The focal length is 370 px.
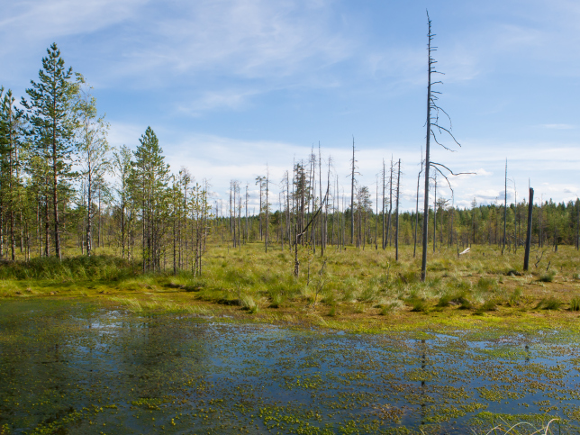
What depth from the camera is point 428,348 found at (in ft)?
26.5

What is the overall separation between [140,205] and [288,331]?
16.8m

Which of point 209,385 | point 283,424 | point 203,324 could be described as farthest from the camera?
point 203,324

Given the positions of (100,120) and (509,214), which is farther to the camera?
(509,214)

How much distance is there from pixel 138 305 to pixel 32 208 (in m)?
25.8

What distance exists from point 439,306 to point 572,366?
18.8ft

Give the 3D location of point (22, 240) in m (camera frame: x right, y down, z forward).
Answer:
(-23.81, 2.09, 33.27)

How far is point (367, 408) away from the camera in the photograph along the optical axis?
529 centimetres

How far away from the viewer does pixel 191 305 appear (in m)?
13.3

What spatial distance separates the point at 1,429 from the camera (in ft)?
15.5

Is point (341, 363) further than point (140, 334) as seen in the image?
No

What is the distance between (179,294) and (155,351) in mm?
8249

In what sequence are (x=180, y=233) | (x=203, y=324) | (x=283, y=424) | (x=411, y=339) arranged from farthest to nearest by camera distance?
1. (x=180, y=233)
2. (x=203, y=324)
3. (x=411, y=339)
4. (x=283, y=424)

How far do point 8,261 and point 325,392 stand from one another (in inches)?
901

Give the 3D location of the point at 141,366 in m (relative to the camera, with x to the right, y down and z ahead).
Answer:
(-2.80, 2.81, 7.05)

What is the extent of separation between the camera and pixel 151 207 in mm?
21878

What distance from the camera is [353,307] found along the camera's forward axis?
1282 cm

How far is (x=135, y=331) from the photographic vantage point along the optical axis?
9.70m

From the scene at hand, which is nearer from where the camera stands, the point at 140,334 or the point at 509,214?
the point at 140,334

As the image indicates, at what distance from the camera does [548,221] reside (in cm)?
7002

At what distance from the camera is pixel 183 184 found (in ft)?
66.9

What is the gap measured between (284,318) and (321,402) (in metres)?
5.82

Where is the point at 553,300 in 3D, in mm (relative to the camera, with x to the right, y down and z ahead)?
(8985, 2830, 12583)
